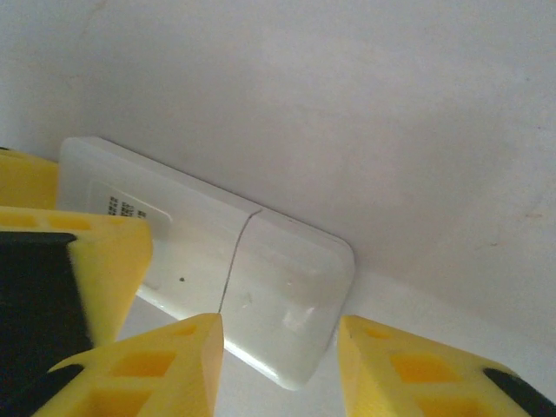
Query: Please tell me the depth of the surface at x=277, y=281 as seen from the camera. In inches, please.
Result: The camera is 4.3 in from the surface at x=277, y=281.
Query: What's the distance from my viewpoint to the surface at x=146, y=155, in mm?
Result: Depth: 145 mm.
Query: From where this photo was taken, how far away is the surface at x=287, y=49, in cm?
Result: Estimated at 11.2 cm.
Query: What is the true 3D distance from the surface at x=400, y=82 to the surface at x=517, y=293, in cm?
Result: Estimated: 6.9 cm.
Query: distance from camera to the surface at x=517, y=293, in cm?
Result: That's 9.6 cm.
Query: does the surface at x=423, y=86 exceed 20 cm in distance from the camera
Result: no
